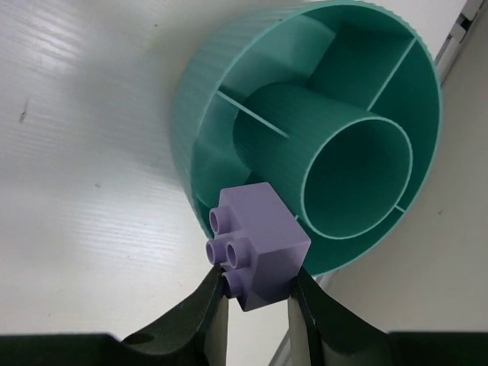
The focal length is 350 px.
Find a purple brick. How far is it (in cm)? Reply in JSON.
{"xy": [259, 244], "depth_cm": 11.1}
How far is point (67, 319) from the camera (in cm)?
27.0
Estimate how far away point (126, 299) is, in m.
0.283
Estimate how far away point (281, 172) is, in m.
0.168
